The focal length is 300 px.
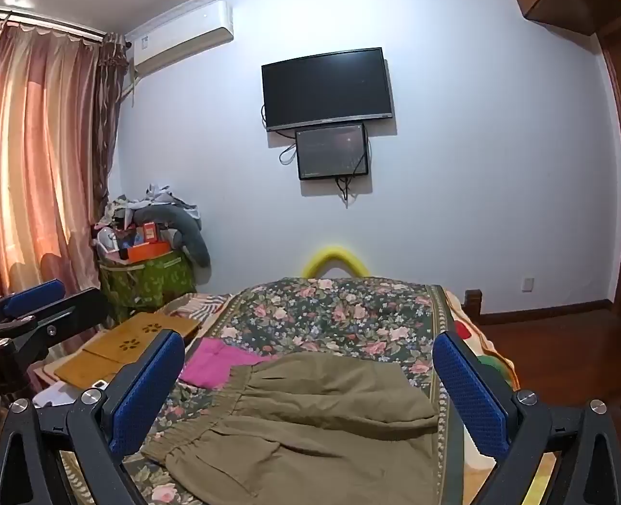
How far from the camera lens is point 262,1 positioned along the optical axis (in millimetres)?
1480

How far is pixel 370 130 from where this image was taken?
1.576 meters

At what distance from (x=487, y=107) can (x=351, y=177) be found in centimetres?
96.4

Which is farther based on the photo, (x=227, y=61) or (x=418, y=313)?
(x=227, y=61)

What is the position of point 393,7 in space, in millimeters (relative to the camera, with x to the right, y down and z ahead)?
(522, -1522, 1328)

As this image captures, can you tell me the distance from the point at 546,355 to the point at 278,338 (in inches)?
59.98

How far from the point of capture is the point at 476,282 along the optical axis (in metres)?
1.633

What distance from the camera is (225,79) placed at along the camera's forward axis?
1.682 meters

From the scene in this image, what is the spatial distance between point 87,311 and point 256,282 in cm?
186.2

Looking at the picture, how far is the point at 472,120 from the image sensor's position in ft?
4.652

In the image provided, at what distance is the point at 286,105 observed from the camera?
5.177ft

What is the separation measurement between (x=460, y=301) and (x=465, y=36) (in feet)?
5.500

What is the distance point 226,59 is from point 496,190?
1913mm

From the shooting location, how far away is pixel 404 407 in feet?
1.347

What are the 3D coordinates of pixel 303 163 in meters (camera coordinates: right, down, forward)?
(-0.042, -0.504, 1.630)

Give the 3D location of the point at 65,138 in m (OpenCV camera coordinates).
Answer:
(-1.712, -0.801, 1.434)

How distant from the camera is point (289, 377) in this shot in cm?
53.8

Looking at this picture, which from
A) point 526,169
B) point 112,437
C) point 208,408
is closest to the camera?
point 112,437

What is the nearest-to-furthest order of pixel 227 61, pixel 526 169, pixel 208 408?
1. pixel 208 408
2. pixel 526 169
3. pixel 227 61

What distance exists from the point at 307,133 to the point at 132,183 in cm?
148.2

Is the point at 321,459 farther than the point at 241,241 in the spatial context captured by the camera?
No

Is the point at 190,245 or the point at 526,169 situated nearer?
the point at 526,169

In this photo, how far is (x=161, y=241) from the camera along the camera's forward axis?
171.8 cm
